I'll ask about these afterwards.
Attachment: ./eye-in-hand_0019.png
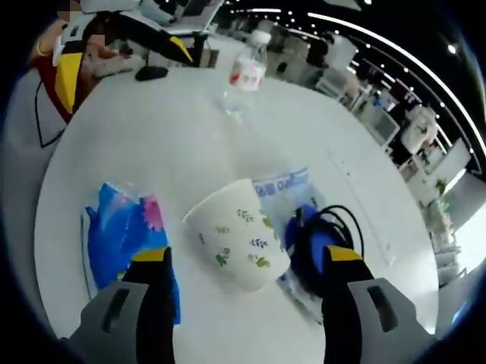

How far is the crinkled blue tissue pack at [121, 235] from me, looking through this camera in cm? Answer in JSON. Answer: {"result_cm": 10.7}
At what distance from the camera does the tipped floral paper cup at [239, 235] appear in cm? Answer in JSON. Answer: {"result_cm": 10.8}
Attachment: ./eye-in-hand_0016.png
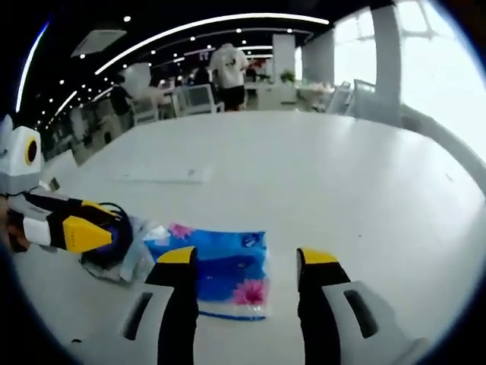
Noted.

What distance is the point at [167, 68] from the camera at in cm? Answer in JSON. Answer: {"result_cm": 240.0}
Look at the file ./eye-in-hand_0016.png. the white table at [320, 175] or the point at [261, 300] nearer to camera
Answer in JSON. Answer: {"result": "point at [261, 300]"}
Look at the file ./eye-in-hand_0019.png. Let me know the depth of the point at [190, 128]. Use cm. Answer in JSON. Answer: {"result_cm": 24.5}
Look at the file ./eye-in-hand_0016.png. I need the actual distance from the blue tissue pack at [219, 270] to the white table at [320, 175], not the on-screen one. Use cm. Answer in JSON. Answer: {"result_cm": 25.6}
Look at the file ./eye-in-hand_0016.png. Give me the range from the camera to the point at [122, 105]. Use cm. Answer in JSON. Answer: {"result_cm": 224.4}
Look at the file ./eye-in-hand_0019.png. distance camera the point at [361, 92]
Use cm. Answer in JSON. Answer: {"result_cm": 217.8}
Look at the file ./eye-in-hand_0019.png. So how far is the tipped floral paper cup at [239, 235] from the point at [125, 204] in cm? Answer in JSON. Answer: {"result_cm": 11.3}
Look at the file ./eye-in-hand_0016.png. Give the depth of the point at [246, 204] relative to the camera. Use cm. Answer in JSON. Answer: {"result_cm": 24.9}
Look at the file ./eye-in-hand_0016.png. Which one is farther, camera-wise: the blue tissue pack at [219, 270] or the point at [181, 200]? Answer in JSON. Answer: {"result": "point at [181, 200]"}
